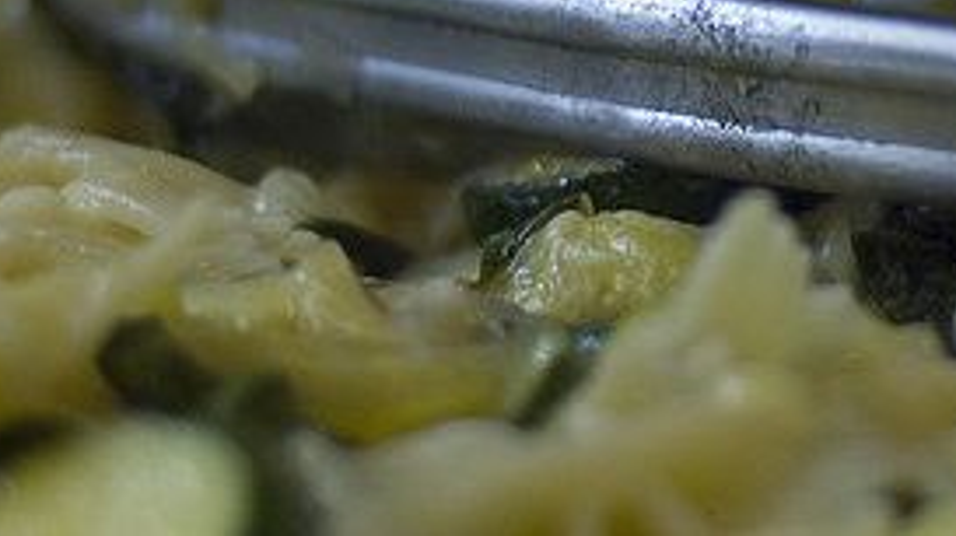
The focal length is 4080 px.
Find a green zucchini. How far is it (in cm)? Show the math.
Pixel: (579, 190)
Opposite edges: (463, 211), (733, 183)
Span in the image = sqrt((733 - 463)**2 + (211 - 183)**2) = 271 px
Real span ~ 2.8 cm
Depth = focal length * real span / span in the image = 4080 * 2.8 / 271 = 42.2 cm
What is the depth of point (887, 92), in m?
0.377
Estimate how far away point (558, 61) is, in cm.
40.9
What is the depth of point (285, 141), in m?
0.447
